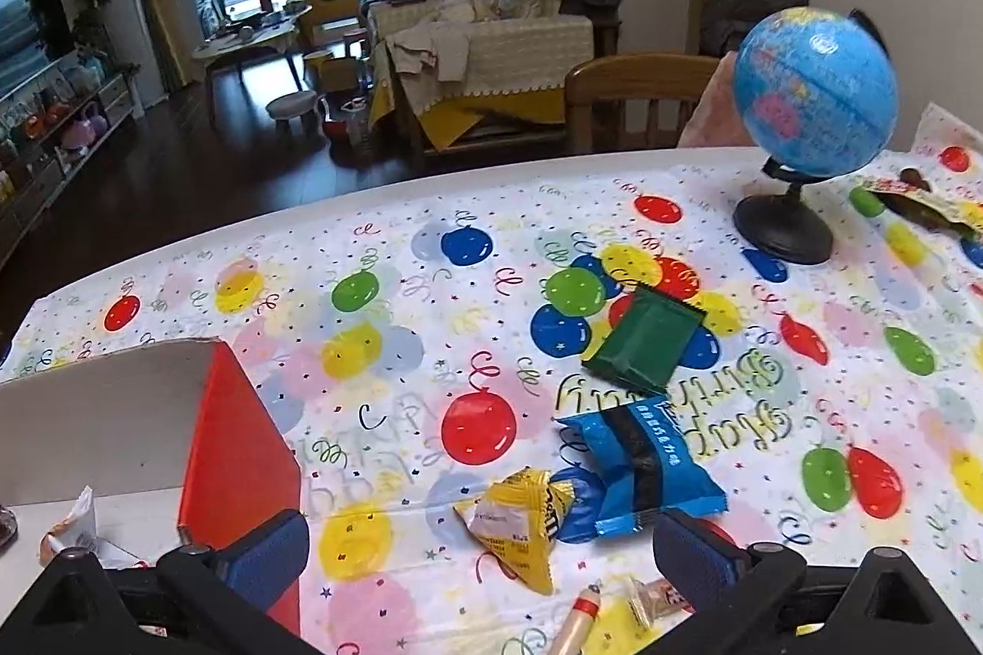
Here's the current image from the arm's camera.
closer to viewer the globe vs the yellow packet at [521, 529] ... yellow packet
camera depth of the green packet at [643, 338] (centimetres) ... 33.9
nearest pick (the red box, the balloon tablecloth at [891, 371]) ... red box
the blue packet at [638, 471] depth from viewpoint (centimetres) ... 24.8
the green packet at [643, 338] aperture needed (centimetres) ... 4.9
